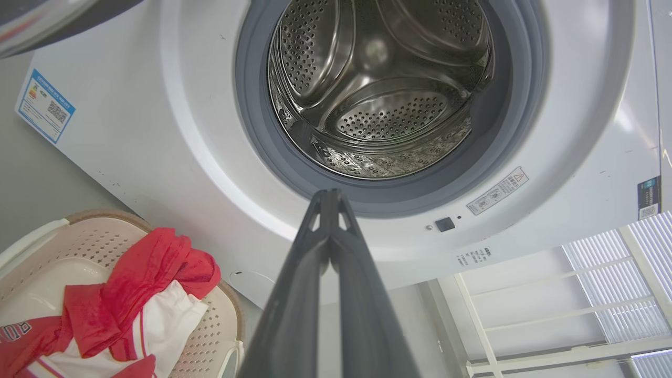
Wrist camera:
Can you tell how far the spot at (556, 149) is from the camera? 32.1cm
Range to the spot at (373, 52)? 60.3cm
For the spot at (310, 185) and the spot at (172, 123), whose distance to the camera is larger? the spot at (310, 185)
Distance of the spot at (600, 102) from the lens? 28.0cm
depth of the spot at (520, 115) 30.7cm
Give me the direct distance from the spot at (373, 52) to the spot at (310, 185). 40.8cm
